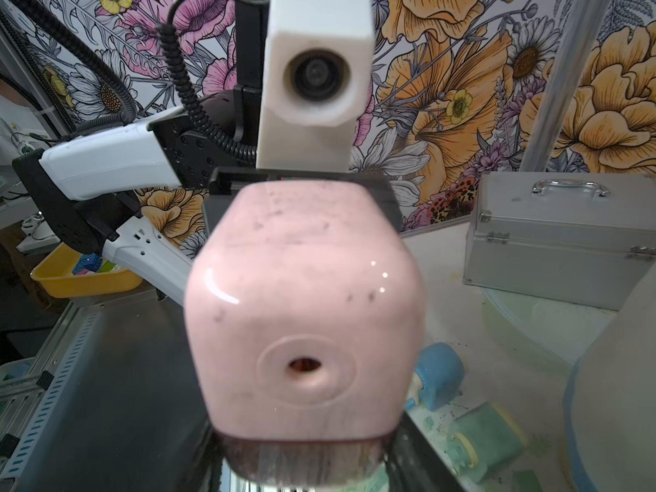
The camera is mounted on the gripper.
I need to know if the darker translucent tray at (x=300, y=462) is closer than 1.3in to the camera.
no
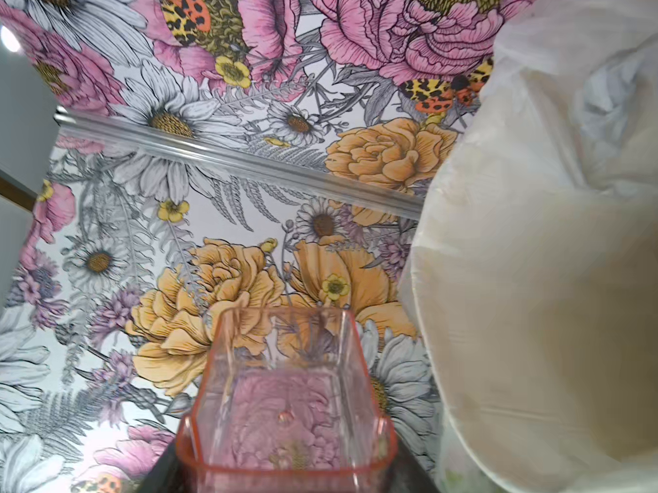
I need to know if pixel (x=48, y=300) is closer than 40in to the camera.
yes
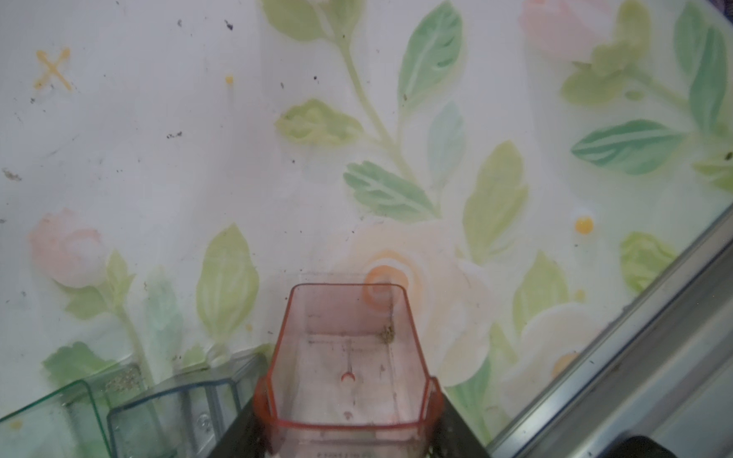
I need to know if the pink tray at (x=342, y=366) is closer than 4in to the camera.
no
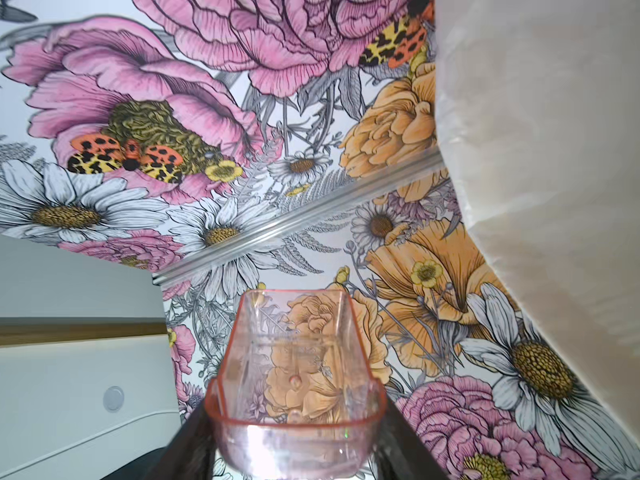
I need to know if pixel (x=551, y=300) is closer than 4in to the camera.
no
